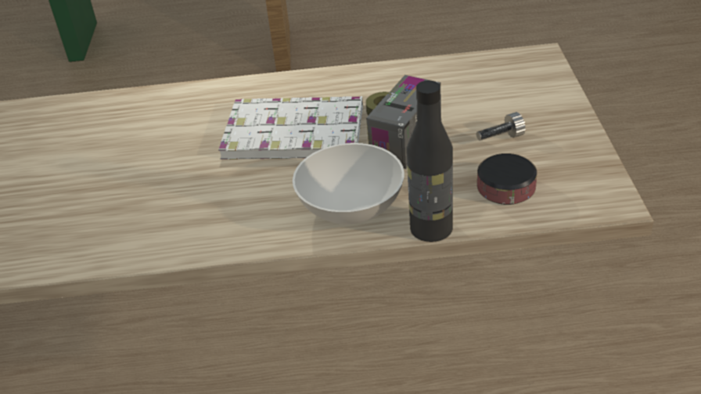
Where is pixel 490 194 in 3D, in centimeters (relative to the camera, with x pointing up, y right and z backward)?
(0.4, 19.9, -120.4)

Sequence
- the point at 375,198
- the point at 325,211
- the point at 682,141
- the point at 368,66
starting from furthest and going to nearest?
the point at 682,141 → the point at 368,66 → the point at 375,198 → the point at 325,211

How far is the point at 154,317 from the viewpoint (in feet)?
7.134

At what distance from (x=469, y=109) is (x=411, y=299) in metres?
0.854

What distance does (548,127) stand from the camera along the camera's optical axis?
4.422ft

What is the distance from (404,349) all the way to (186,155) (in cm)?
88.6

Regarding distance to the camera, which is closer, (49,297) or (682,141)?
(49,297)

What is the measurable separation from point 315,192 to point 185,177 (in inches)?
8.69

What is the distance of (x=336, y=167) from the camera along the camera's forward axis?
126.5 centimetres

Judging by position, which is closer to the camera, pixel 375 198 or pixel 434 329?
pixel 375 198

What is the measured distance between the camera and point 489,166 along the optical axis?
4.016ft

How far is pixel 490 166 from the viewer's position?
122.4 cm

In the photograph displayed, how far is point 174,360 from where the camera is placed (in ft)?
6.750

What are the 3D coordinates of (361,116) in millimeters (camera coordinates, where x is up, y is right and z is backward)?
(135, 19, -1413)

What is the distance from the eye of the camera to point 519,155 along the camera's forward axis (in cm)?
123.9

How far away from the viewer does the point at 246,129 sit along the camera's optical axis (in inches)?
54.21

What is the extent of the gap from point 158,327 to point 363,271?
0.548 meters

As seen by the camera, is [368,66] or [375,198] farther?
[368,66]

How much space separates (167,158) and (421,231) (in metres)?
0.458

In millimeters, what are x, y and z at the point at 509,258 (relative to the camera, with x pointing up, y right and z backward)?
(-163, 422, -2243)

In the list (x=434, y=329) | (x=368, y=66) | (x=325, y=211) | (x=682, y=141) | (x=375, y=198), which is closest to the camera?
(x=325, y=211)

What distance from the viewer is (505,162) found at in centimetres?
122.7

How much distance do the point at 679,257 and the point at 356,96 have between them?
118.8cm
